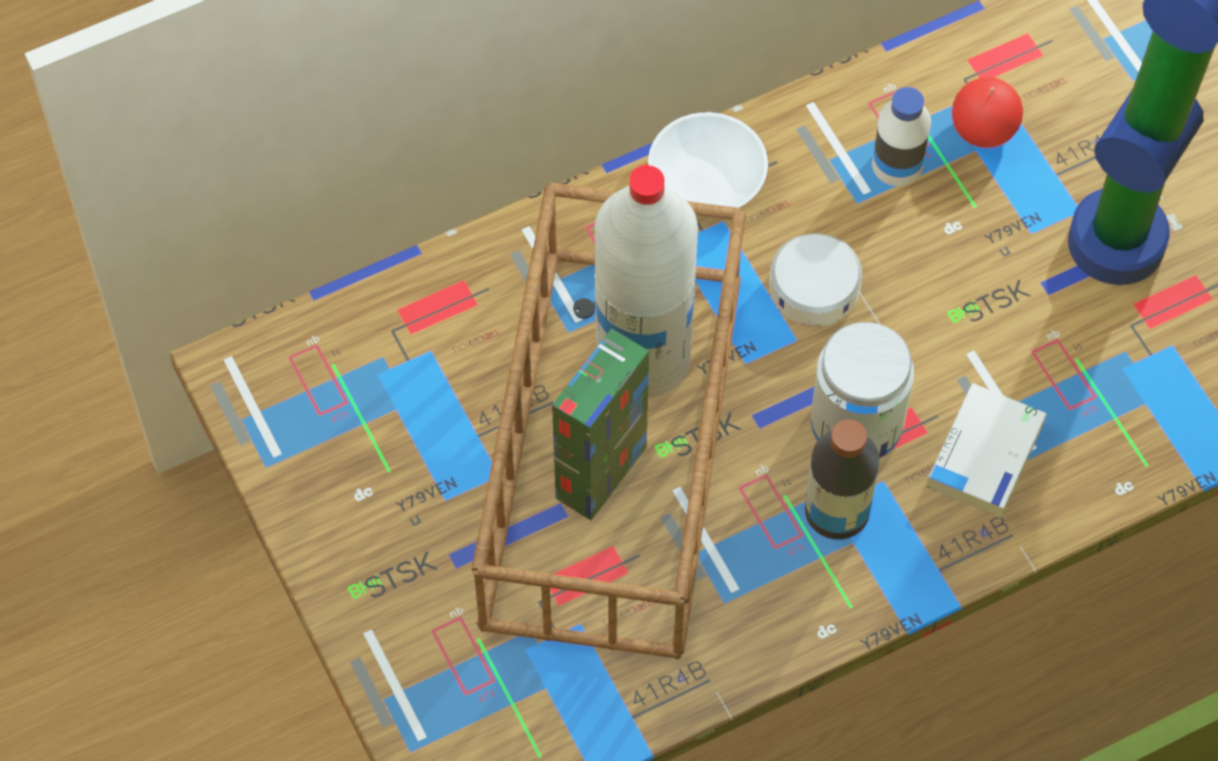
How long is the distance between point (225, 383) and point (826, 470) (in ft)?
1.879

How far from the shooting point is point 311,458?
105.60 inches

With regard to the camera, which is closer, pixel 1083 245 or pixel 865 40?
pixel 1083 245

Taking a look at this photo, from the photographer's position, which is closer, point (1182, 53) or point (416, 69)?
point (1182, 53)

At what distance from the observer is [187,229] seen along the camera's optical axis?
3.034m

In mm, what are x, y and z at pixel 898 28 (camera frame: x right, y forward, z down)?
(334, 3399, -407)

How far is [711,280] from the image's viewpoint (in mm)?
2760

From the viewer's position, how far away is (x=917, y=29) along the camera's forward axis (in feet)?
9.519

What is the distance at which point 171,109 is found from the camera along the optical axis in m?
2.845

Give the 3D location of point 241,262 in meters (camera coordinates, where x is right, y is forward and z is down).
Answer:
(-0.391, 3.136, -0.126)

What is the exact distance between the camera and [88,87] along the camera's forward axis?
2751 millimetres

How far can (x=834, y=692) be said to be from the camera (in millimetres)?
3309

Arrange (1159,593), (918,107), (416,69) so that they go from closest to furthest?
(918,107), (416,69), (1159,593)

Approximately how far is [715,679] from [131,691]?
0.966m

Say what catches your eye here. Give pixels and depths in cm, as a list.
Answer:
- can (815, 280): 272.9 cm
- key (584, 308): 275.1 cm

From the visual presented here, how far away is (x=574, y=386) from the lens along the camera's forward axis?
98.63 inches

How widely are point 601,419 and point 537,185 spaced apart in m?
0.837

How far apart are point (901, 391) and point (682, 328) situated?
20.3 centimetres
